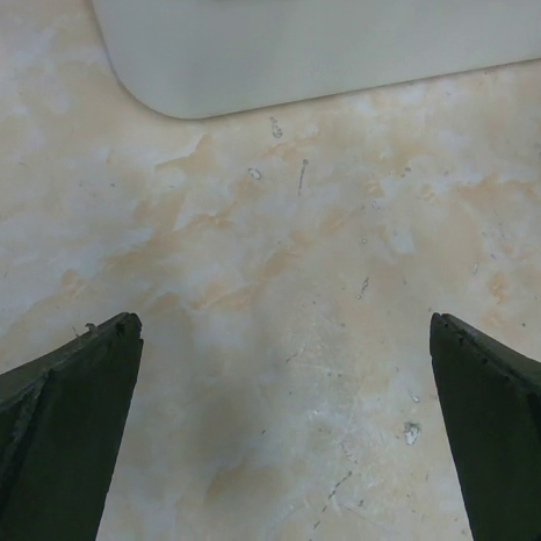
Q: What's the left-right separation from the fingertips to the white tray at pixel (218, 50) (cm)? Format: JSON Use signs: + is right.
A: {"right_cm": -2.2}
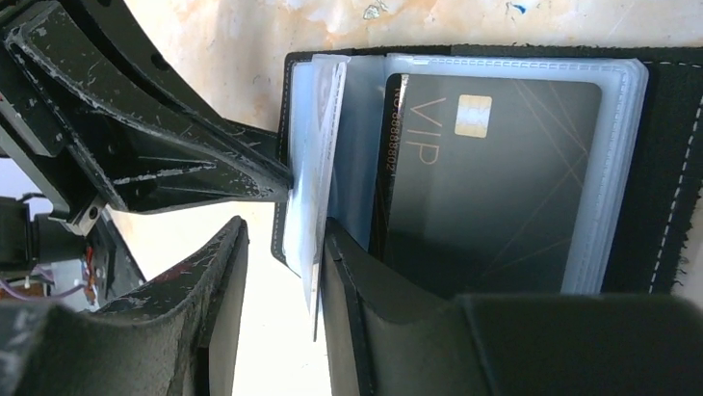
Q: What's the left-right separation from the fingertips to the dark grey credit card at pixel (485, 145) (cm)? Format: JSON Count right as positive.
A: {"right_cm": 5.9}
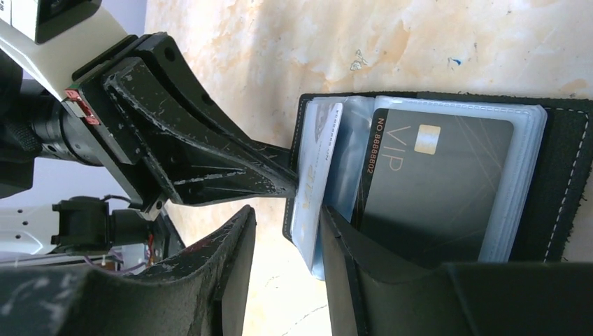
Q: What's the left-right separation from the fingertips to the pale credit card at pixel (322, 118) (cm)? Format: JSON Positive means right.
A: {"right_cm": 1.8}
